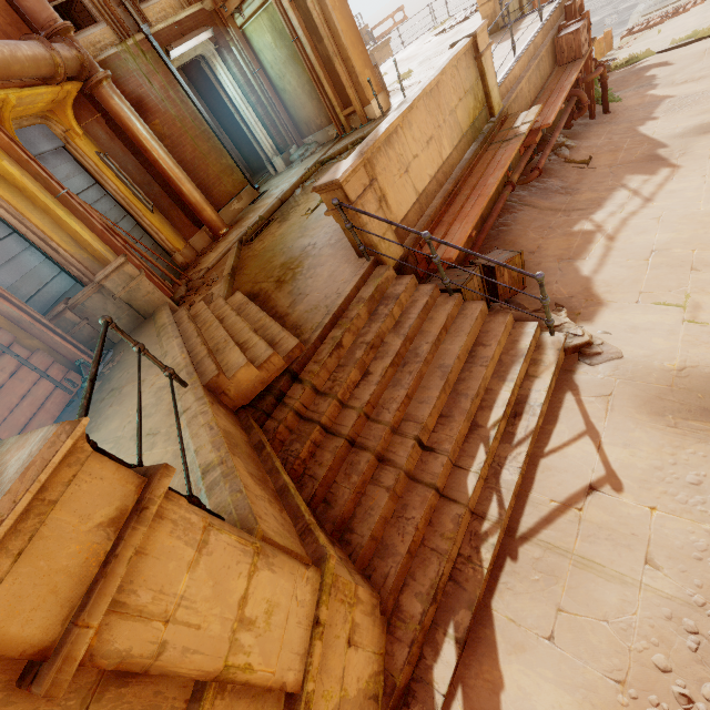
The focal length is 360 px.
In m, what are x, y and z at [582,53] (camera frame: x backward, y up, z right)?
(-8.96, 7.60, 5.75)

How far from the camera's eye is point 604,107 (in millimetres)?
10328

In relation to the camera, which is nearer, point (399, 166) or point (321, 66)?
point (399, 166)

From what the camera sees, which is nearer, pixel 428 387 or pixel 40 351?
pixel 428 387

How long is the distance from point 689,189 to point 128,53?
41.6 ft

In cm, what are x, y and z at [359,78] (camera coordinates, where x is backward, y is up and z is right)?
(-1003, 782, 14)

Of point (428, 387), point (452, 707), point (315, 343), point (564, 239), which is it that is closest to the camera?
point (452, 707)

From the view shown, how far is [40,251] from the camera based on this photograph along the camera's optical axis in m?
6.23

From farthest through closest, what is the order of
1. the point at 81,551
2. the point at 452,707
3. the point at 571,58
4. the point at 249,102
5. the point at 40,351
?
the point at 249,102
the point at 571,58
the point at 40,351
the point at 452,707
the point at 81,551

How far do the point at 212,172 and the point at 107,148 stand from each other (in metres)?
2.64

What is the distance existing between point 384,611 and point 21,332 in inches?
240

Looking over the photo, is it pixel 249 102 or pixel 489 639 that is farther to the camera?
pixel 249 102

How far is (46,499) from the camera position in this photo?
1231mm

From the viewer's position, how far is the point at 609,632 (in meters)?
2.65

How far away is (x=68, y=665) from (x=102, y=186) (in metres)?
10.0

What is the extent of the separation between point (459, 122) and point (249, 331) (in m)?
5.39

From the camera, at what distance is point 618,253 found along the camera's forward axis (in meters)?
5.64

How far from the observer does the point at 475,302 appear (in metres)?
4.72

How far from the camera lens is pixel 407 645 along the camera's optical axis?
2959mm

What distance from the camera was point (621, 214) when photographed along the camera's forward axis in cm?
645

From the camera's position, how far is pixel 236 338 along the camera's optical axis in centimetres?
493

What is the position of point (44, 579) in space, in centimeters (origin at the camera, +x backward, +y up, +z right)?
(-119, -75, -104)

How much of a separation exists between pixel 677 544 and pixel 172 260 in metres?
10.9
